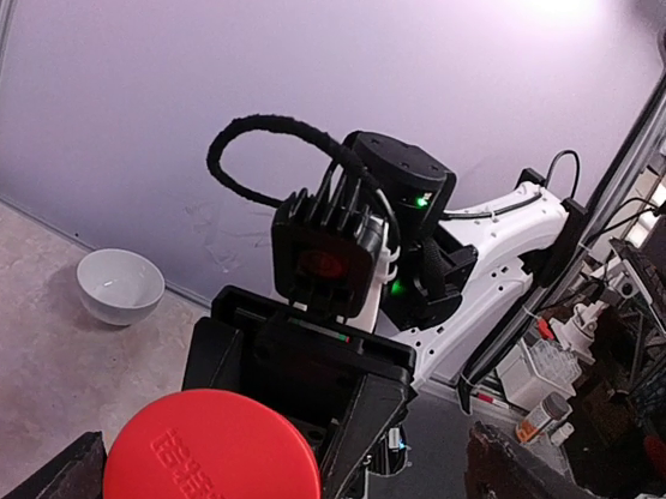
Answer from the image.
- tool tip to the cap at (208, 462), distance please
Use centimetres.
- 2.2 centimetres
